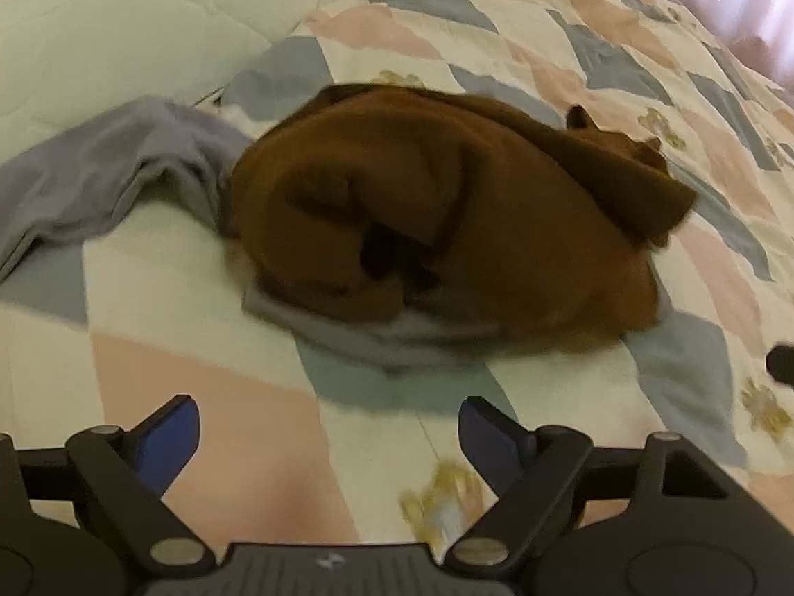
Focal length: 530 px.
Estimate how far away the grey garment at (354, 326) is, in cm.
31.2
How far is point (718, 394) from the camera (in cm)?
32.8
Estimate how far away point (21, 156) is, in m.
0.313
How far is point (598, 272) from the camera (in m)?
0.263
